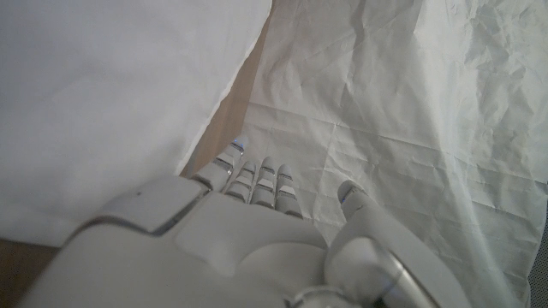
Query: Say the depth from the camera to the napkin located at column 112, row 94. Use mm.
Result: 121
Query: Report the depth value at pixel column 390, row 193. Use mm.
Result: 505
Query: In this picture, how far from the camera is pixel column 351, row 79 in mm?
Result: 491
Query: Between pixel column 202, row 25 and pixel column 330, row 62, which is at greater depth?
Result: pixel column 330, row 62
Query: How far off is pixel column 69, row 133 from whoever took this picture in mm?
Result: 102
